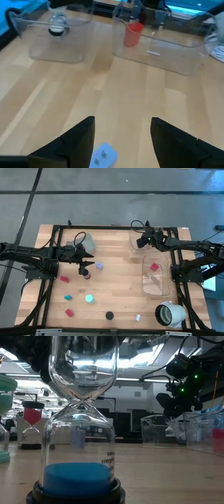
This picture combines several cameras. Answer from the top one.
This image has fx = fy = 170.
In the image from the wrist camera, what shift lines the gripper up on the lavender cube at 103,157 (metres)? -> 0.02 m to the left and 0.10 m down
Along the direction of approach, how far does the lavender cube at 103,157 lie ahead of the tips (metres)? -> 0.08 m
